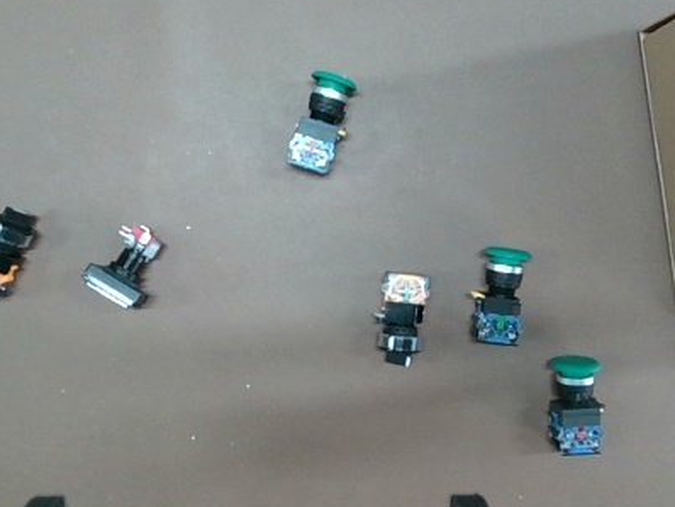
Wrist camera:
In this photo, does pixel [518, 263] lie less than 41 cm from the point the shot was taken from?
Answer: No
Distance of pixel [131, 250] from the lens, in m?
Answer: Approx. 0.536 m
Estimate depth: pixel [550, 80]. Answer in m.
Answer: Approx. 0.557 m
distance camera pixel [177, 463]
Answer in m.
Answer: Approx. 0.563 m
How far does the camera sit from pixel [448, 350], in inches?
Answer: Approx. 22.2 in
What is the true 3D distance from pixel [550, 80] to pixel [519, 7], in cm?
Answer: Approx. 6.5 cm
